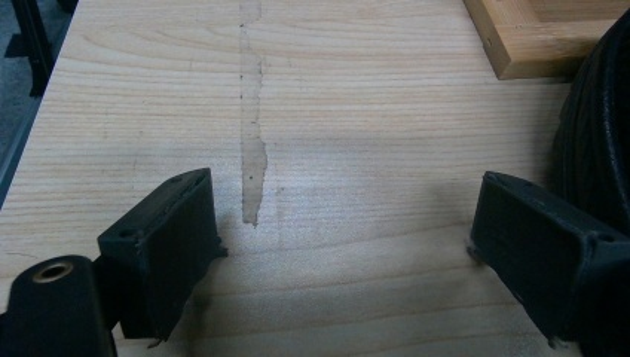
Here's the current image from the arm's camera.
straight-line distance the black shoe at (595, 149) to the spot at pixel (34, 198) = 16.6 cm
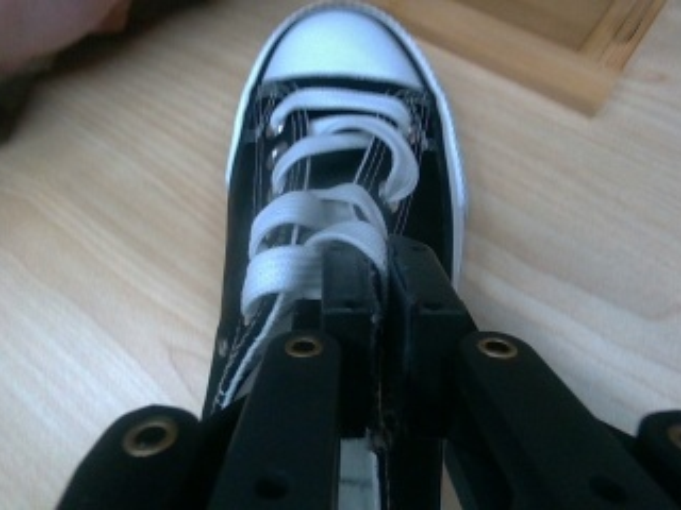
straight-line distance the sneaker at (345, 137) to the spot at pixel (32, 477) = 17.0 cm
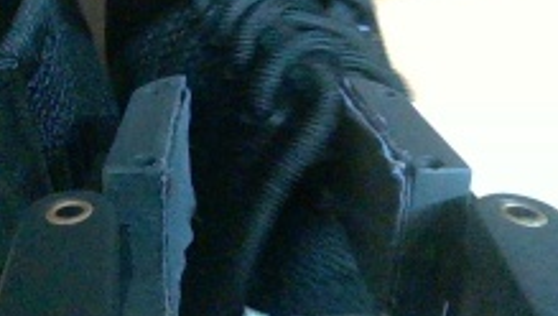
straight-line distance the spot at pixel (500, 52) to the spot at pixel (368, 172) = 21.3 cm
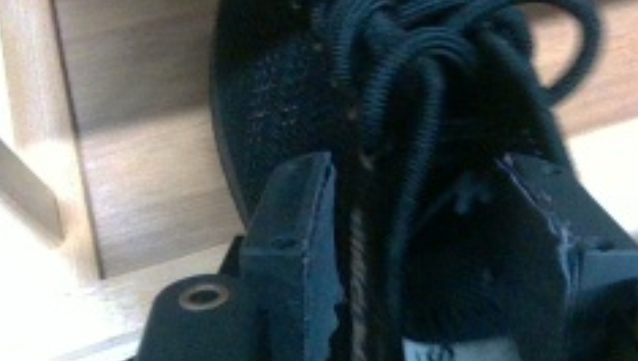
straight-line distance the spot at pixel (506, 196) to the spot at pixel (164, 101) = 16.7 cm
